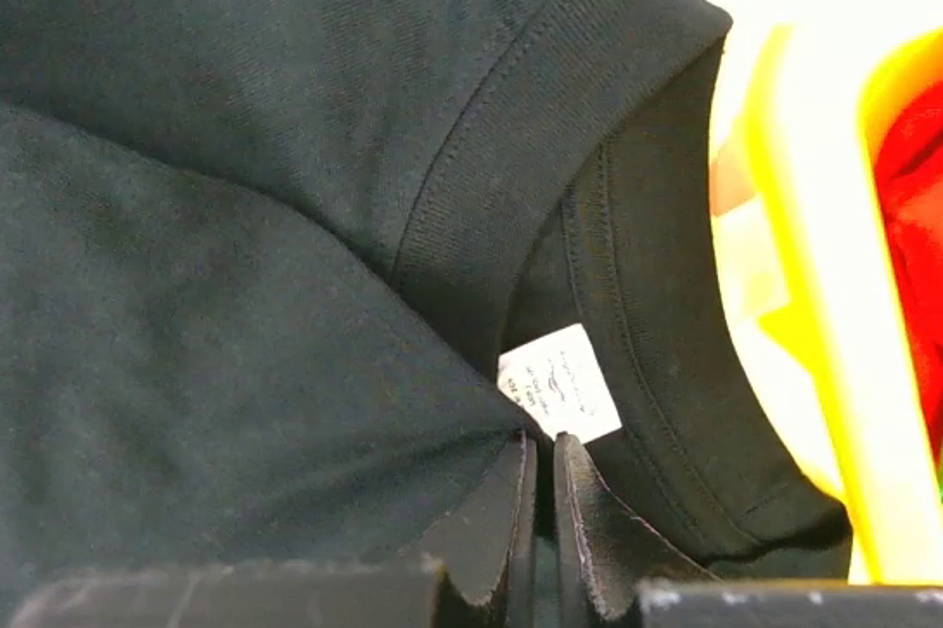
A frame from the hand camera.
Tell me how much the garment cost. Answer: I can't tell what the garment cost from this photo.
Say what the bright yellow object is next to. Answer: The bright yellow object is next to the collar of the dark shirt, with something red on its other side.
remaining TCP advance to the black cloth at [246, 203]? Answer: Along the tool axis, the black cloth at [246, 203] sits beyond the tool tip by 1.3 inches.
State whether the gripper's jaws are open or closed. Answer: The gripper's jaws are slightly open, with a narrow gap between their tips.
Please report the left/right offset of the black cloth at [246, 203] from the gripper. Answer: The off-center distance of the black cloth at [246, 203] from the gripper centerline is 2.4 inches left.
